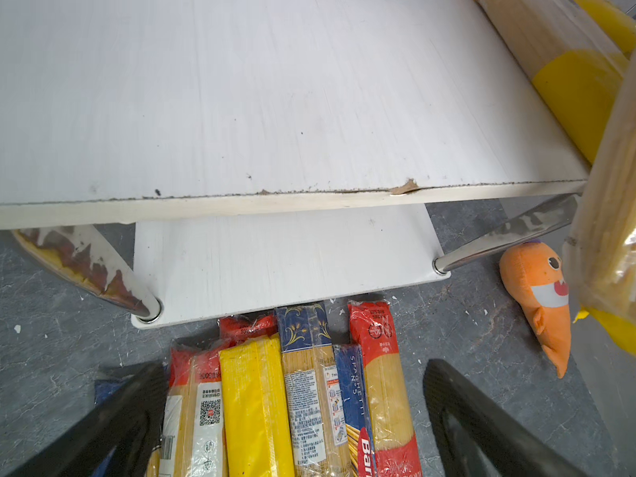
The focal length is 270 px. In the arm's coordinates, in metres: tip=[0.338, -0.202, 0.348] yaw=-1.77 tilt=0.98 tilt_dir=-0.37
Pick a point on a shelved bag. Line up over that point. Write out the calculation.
Shelved bag: pixel (571, 82)
Where the gripper would land: (238, 381)
Gap right in the picture ≈ 0.192 m
Gap up in the picture ≈ 0.170 m
Picture right, in the arm's axes = (cos(yaw), sin(yaw)) = (cos(-1.77), sin(-1.77)) = (-0.198, -0.980)
Picture up, in the arm's axes = (-sin(yaw), cos(yaw)) = (0.980, -0.198)
Move = gap right · picture right + gap up · picture up = 0.192 · (-0.198, -0.980) + 0.170 · (0.980, -0.198) = (0.129, -0.222) m
New position = tip + move = (0.338, -0.202) + (0.129, -0.222) = (0.467, -0.424) m
Distance to move = √(0.129² + (-0.222)²) = 0.257 m
Lined up before moving (within 0.02 m)? 0.257 ≥ 0.02, so no
